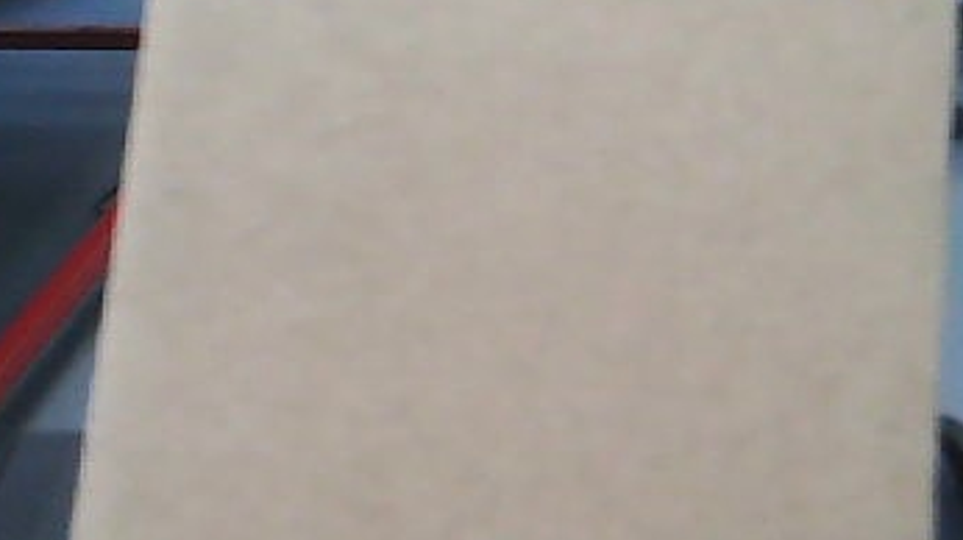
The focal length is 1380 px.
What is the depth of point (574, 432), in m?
0.078
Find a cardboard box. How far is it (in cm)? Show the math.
Pixel: (535, 185)
Opposite edges: (126, 164), (946, 205)
Size in the image = √((946 - 126)² + (205 - 164)²) = 821 px
Physical size ≈ 4.8 cm
Distance = focal length × physical size / size in the image = 1380 × 4.8 / 821 = 8.1 cm
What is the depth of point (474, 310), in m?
0.078
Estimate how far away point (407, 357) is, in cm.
7.8
